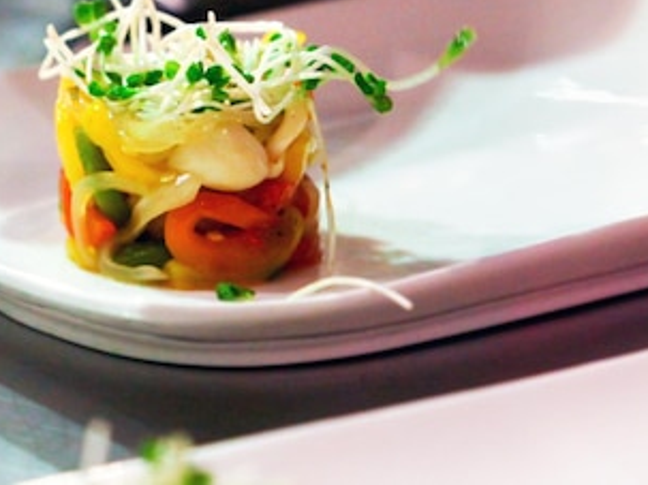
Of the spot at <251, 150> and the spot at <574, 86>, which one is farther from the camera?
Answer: spot at <574, 86>
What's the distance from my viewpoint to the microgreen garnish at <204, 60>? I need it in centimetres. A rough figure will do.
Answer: 66
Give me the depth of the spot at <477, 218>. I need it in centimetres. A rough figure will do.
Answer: 67
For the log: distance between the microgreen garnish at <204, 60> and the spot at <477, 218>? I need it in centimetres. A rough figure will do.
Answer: 7
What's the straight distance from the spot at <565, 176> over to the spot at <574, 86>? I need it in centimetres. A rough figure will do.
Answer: 5
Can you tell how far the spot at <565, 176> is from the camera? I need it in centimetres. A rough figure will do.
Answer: 69
